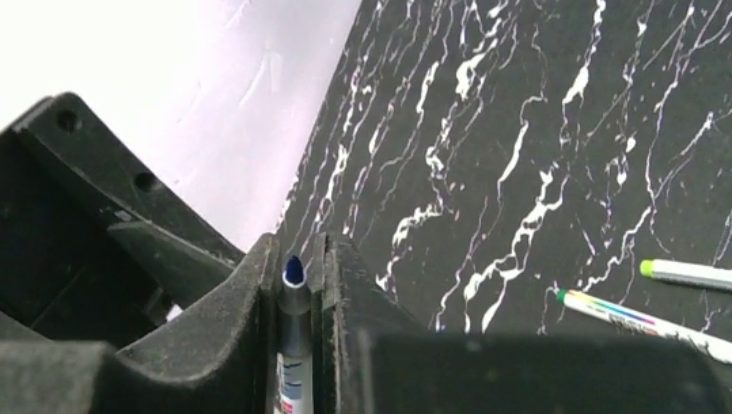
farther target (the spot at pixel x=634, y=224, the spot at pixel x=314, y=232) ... The spot at pixel x=314, y=232.
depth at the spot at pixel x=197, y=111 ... 70 cm.
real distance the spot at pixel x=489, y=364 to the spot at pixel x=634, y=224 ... 35 cm.
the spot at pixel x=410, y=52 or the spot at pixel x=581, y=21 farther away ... The spot at pixel x=410, y=52.
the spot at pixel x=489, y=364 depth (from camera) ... 3 cm.
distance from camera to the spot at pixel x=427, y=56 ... 58 cm.
